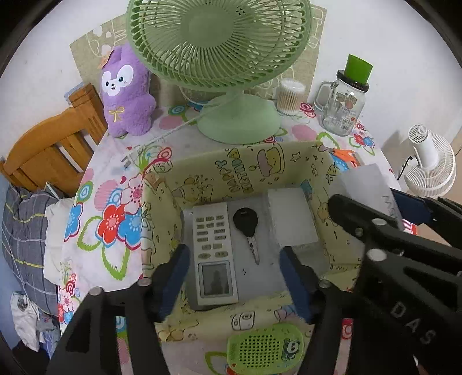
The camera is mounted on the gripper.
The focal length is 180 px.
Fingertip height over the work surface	9.0 centimetres.
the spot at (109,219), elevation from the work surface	0.0 centimetres.
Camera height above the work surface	22.2 centimetres.
